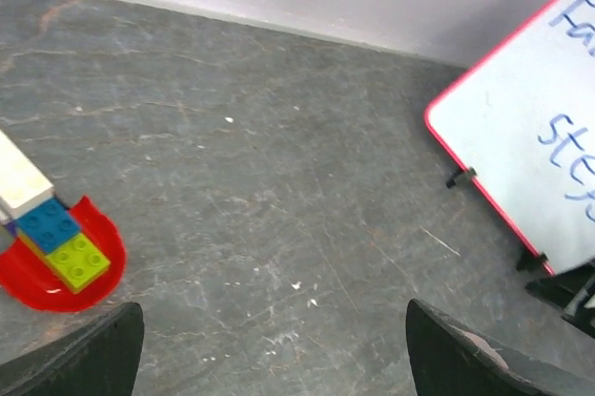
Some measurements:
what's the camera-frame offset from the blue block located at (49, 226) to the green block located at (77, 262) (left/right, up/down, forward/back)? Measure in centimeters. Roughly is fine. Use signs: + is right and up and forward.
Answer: (2, -3, 1)
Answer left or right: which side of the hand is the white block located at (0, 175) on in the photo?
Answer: left
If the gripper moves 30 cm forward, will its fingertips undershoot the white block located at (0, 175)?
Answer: No.
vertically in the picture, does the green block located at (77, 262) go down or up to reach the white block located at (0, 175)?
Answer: up
